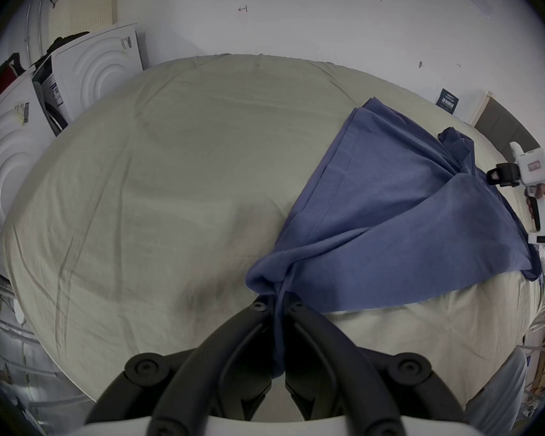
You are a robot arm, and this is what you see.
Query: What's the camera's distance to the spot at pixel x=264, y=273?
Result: approx. 11.7 centimetres
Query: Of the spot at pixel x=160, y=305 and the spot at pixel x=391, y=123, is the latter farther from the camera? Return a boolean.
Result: true
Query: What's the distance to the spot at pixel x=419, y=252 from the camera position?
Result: approx. 14.5 centimetres
